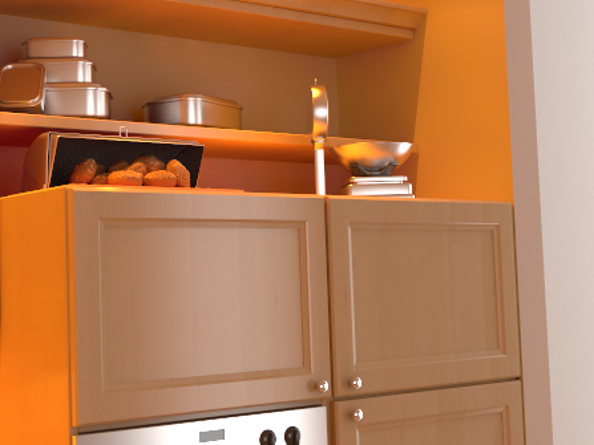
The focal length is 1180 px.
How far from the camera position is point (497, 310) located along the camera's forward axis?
2764 millimetres

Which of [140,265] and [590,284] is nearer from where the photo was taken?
[140,265]

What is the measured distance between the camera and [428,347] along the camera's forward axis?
2.61 meters

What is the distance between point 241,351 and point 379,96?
3.68ft

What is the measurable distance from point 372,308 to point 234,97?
2.66ft

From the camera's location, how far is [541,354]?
285cm

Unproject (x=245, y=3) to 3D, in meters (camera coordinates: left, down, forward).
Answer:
(0.12, -0.51, 2.71)

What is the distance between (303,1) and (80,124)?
687mm

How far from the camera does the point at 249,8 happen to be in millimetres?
2715

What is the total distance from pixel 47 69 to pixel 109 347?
2.37 feet

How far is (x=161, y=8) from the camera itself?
264 centimetres

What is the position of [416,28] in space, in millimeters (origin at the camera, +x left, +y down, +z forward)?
(-311, -505, 3062)

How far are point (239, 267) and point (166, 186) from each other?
0.21 meters

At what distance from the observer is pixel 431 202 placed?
263 centimetres

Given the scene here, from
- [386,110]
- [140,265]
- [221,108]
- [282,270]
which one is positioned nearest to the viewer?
[140,265]

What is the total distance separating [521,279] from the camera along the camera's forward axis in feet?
9.24

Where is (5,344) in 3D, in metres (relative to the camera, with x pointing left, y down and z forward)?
(0.55, 0.23, 2.21)

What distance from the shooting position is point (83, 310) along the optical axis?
2035 millimetres

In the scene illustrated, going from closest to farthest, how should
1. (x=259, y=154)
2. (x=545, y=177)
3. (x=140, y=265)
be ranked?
(x=140, y=265) < (x=259, y=154) < (x=545, y=177)

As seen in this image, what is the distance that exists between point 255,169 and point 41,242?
1.05 meters

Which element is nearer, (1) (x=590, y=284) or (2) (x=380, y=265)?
(2) (x=380, y=265)

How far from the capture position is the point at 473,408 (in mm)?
2672

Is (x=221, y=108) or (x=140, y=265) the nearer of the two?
(x=140, y=265)
